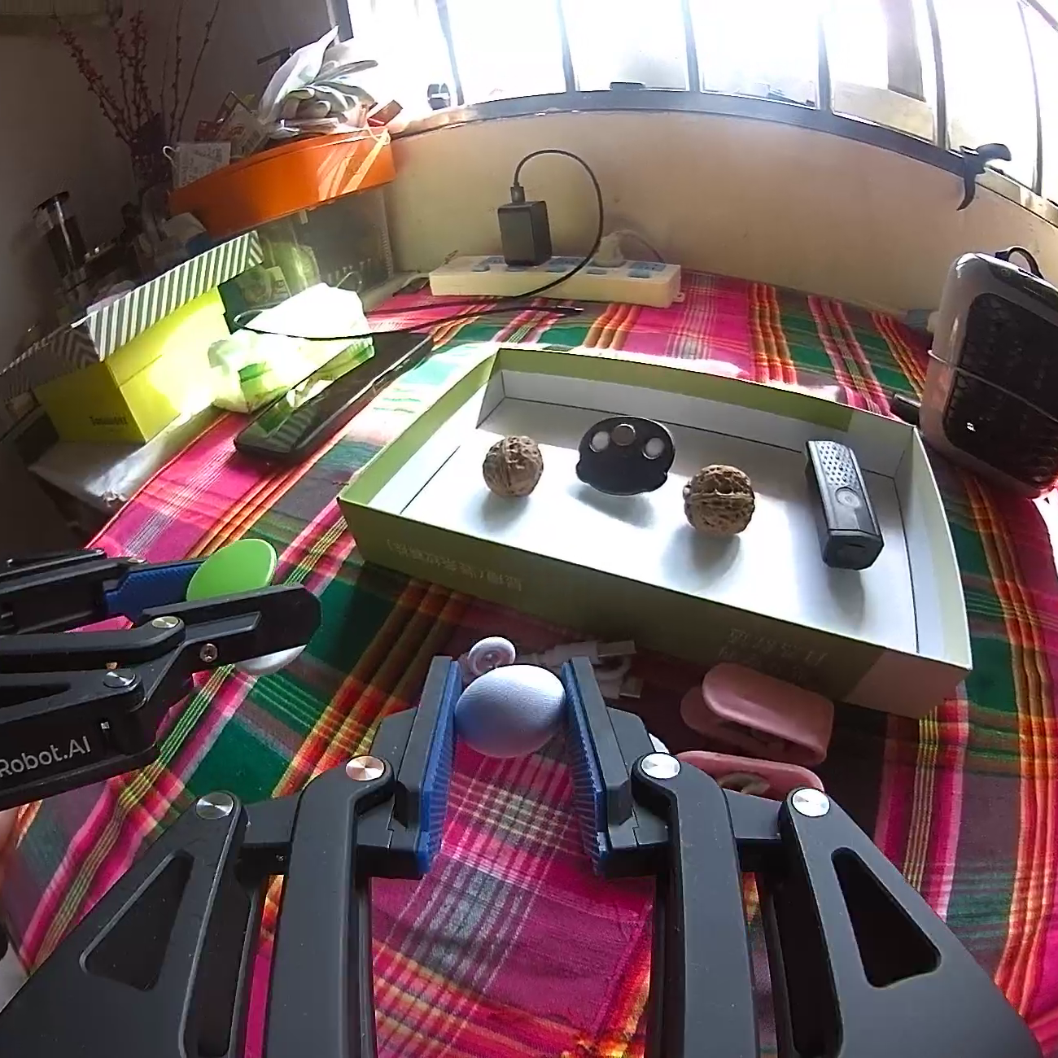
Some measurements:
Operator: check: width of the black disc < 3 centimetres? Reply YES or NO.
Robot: NO
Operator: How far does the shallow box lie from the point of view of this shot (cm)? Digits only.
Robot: 15.9
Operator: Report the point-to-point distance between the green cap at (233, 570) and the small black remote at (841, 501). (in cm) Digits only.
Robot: 22.9
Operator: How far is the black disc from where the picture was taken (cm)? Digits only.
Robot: 21.9
